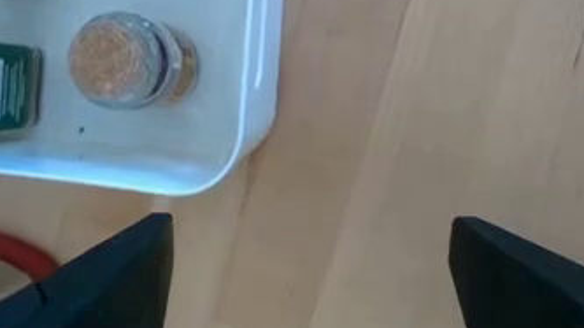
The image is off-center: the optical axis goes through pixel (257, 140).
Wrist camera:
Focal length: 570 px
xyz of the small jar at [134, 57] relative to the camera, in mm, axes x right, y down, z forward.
(-48, -33, 223)
